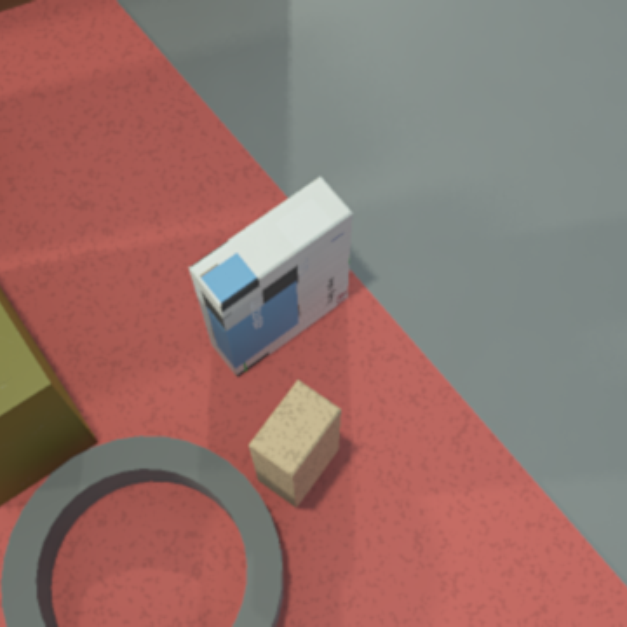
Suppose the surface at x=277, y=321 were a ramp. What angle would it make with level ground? 90°
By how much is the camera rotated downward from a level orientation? 69°
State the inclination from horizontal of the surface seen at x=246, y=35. 0°
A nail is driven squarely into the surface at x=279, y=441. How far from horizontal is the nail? 90°
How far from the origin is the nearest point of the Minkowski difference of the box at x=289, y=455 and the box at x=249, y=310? 0.03m
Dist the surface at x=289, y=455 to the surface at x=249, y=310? 0.05m
